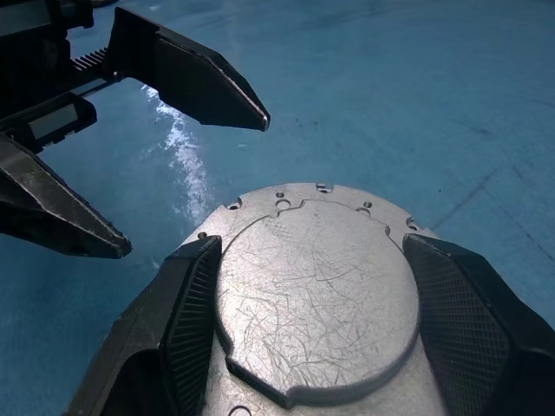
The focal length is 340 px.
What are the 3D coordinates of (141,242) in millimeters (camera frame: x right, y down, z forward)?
(-70, 18, 181)

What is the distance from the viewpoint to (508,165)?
185 mm

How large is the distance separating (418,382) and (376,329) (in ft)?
0.05

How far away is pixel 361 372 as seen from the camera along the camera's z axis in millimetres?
74

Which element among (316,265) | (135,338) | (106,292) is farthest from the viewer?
(106,292)

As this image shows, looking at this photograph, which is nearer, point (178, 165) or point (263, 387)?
point (263, 387)

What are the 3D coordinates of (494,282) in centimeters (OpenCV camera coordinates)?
(4.6, 1.5, 7.0)

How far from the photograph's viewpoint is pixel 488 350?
0.06 meters

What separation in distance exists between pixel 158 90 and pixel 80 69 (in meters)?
0.03

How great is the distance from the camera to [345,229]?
0.10m

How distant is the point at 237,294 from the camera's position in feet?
0.29

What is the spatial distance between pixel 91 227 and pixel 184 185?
132mm

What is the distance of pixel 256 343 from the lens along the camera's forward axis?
0.08 metres

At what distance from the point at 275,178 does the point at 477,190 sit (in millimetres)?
108

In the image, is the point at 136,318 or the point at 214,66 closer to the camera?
the point at 136,318

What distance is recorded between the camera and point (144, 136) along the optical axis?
0.26m

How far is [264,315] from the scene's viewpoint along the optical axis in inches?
3.31

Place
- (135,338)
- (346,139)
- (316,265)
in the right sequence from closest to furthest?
(135,338) < (316,265) < (346,139)

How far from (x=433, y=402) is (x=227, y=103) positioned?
10.3 cm

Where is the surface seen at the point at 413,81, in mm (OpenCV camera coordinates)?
(111, -100, 270)

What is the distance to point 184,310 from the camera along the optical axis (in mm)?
70

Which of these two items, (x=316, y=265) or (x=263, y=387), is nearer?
(x=263, y=387)

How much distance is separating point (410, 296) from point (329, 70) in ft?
0.87
